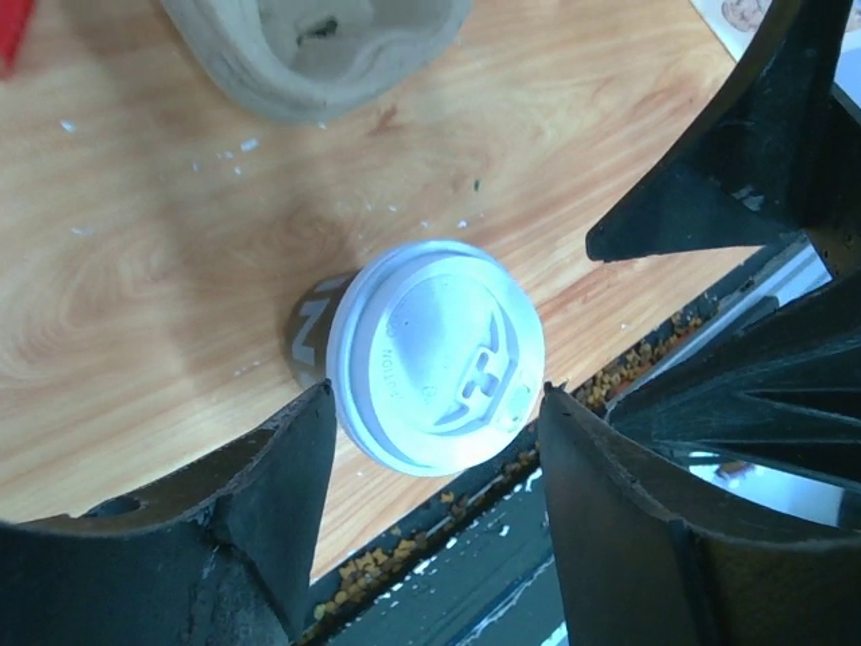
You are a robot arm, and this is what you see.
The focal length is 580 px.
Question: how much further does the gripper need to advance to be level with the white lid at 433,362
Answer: 4.0 cm.

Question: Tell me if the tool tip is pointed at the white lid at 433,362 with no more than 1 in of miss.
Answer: No.

